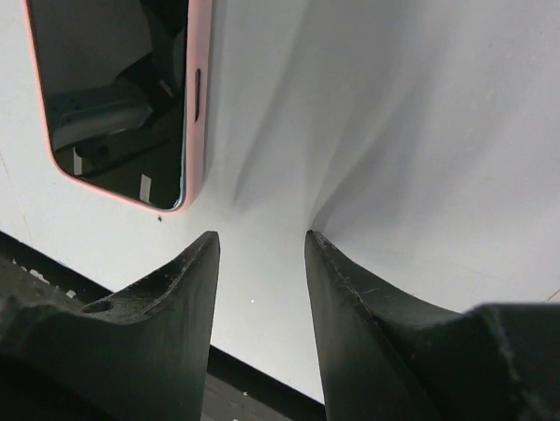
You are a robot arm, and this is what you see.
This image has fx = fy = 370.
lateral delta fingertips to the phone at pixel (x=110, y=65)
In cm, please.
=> 5.8 to the left
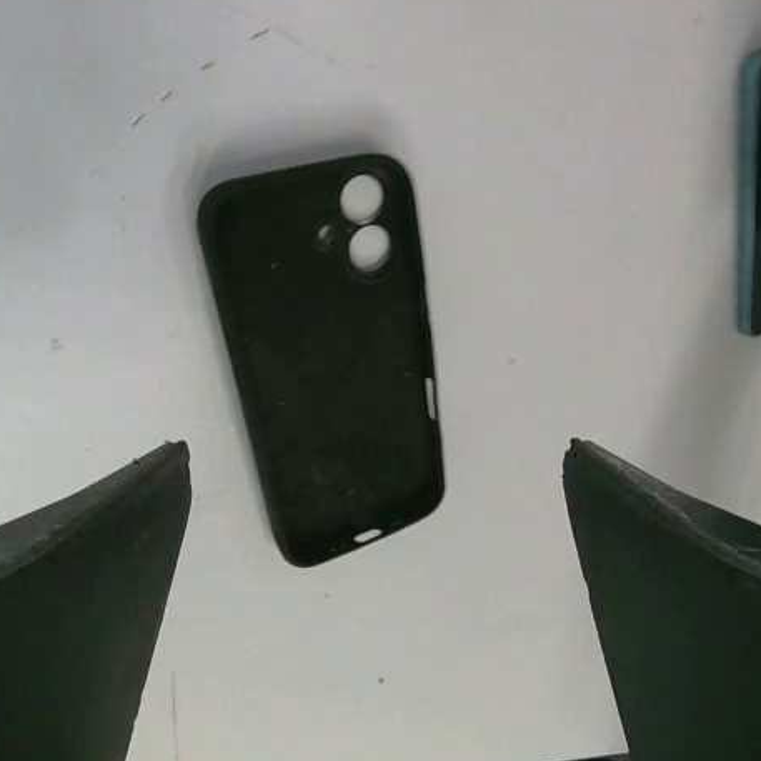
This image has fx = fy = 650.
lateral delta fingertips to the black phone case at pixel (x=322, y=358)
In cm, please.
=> 1.8 to the left
